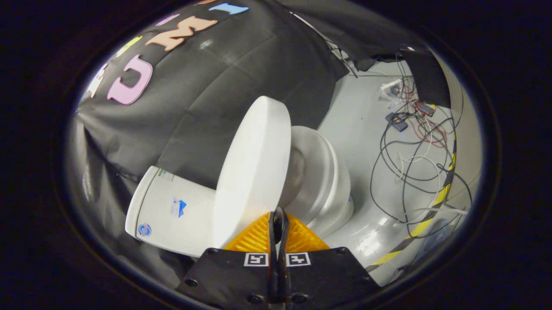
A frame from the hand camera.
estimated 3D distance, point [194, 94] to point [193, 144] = 10.9 in
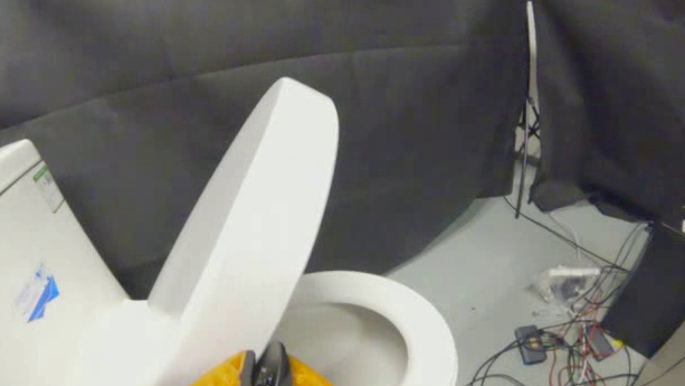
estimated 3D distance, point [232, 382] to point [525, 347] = 33.5 in
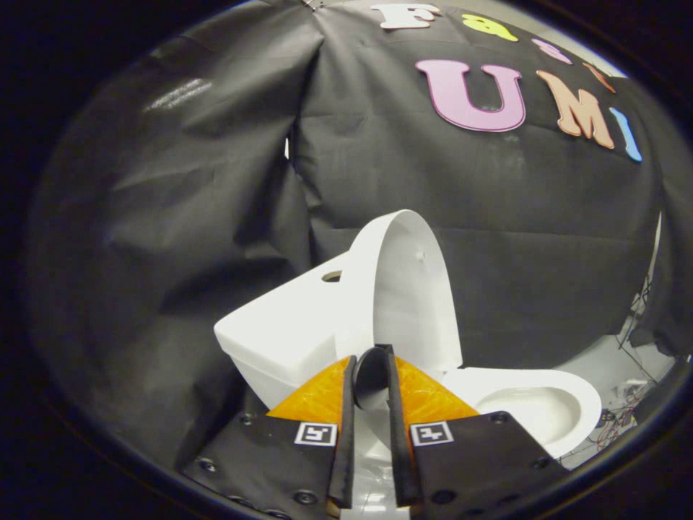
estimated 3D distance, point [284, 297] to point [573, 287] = 32.6 in
